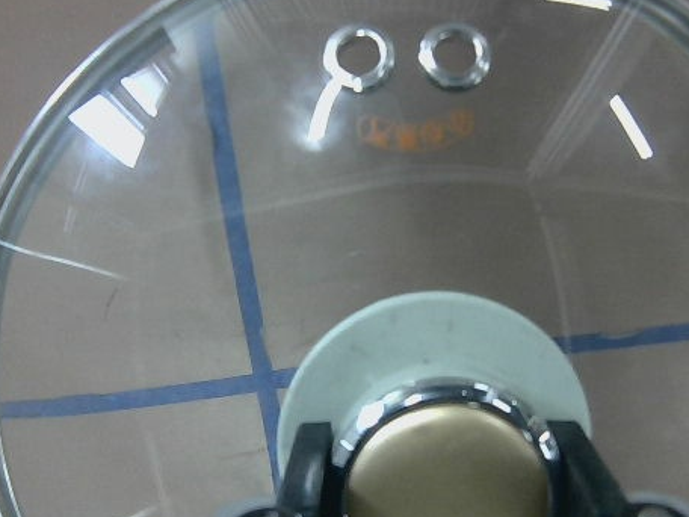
Prompt: For this image, is the camera closer to point x=95, y=389 or not, when compared with point x=402, y=476?
Response: no

Prompt: For this image, is the camera closer to point x=145, y=316 or not, when compared with point x=419, y=398?
Response: no

Prompt: For this image, is the camera closer to point x=526, y=436 or not, when compared with point x=591, y=191?
Response: yes

Prompt: I'd like the distance from the camera to point x=183, y=108.
Response: about 0.313 m

Prompt: How much distance lies between point x=145, y=316 and point x=95, y=389, point to point?
Response: about 0.042 m

Prompt: how far point x=591, y=191 from point x=419, y=398
Response: about 0.235 m

